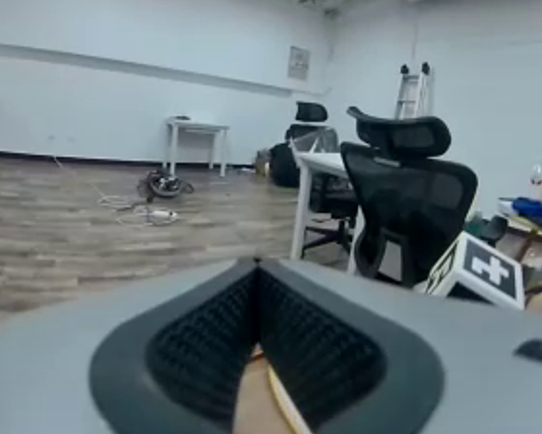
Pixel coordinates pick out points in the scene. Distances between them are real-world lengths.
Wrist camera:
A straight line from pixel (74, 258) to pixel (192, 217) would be 1.1m long.
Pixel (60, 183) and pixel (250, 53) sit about 3.3m from each other.
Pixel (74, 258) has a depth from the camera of 1.7m.
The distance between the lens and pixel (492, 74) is 2.7m.
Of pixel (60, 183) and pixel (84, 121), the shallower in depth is pixel (60, 183).
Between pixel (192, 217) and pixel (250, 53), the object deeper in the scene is pixel (250, 53).
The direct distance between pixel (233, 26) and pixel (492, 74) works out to 3.7m.
